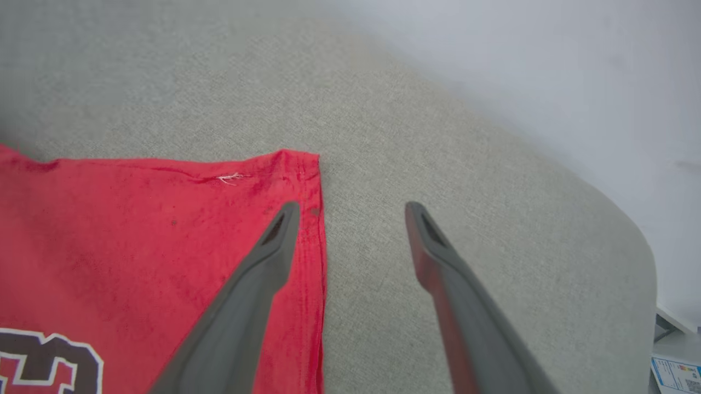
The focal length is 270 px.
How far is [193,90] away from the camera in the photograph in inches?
10.01

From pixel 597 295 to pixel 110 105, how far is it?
51.7 centimetres

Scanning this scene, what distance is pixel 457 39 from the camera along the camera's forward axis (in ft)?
1.351

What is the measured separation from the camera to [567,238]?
0.290 m

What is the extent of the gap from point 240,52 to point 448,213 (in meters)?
0.275

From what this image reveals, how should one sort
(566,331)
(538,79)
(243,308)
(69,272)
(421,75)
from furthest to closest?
(538,79) → (421,75) → (566,331) → (69,272) → (243,308)

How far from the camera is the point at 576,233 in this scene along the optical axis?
0.975ft

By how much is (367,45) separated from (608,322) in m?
0.416

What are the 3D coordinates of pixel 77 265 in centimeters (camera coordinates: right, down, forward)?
(-19.9, 5.2, 18.8)

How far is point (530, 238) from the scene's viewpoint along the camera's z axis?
27.7cm

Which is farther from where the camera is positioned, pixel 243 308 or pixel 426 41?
pixel 426 41

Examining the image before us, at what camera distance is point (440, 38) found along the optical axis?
0.424 meters

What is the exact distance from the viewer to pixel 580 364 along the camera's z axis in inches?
9.59

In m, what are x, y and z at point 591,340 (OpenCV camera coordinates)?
(0.242, 0.147, 0.255)

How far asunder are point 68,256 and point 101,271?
0.091 ft

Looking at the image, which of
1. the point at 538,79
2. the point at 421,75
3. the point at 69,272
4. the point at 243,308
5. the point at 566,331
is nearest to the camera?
the point at 243,308

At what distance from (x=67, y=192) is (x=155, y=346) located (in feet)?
0.464

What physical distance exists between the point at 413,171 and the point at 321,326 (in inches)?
6.57

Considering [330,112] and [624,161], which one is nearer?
[330,112]

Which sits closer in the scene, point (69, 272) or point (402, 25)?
point (69, 272)

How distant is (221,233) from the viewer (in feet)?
0.700

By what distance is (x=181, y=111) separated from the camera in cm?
24.4

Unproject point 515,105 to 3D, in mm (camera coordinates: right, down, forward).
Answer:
(278, -148, 441)
